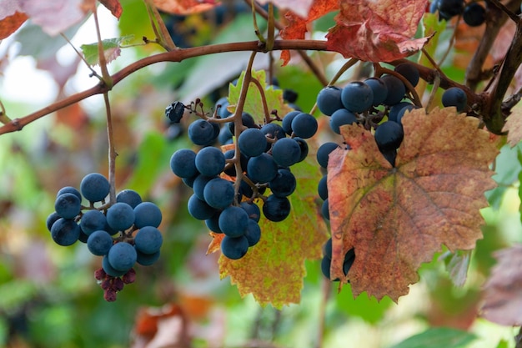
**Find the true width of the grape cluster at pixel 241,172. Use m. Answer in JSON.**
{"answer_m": 0.076}

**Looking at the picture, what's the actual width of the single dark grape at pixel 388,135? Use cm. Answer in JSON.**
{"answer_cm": 1.6}

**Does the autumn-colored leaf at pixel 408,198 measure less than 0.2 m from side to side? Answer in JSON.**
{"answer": true}

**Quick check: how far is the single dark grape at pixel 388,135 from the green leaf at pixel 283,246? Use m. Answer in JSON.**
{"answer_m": 0.112}

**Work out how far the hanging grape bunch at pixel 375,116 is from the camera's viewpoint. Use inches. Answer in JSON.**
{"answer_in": 18.0}

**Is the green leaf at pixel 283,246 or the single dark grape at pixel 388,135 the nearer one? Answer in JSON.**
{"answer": "single dark grape"}

